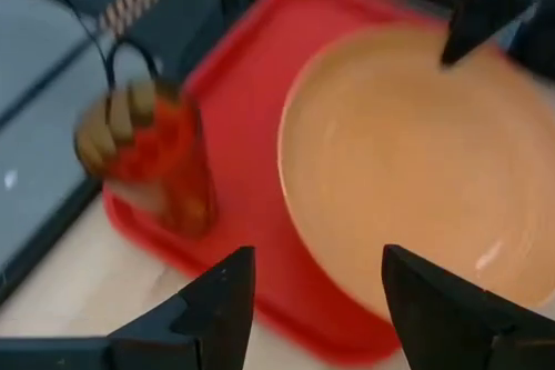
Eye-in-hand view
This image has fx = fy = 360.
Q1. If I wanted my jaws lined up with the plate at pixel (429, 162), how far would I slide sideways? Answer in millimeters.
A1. right: 114

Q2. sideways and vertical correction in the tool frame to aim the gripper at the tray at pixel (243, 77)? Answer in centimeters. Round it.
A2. left: 7, then up: 5

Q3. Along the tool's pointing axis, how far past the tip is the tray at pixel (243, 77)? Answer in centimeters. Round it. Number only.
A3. 40

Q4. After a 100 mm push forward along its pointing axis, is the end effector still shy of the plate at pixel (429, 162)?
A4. Yes

